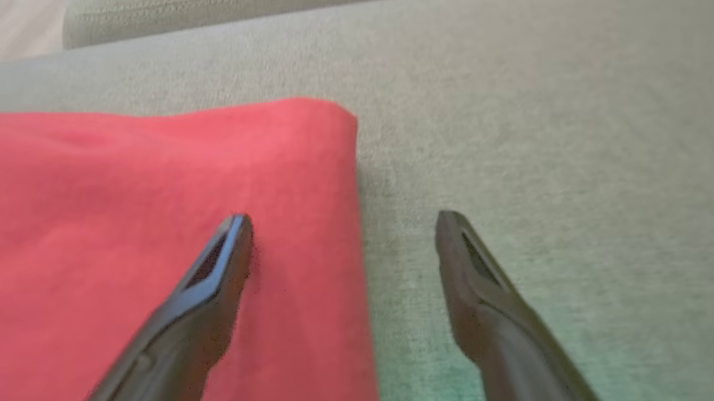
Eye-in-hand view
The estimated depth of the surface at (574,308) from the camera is 130 millimetres.
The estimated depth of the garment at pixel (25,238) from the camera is 116 millimetres.
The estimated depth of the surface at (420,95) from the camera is 202 millimetres.
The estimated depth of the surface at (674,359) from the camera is 120 millimetres.
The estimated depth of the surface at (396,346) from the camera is 126 millimetres.
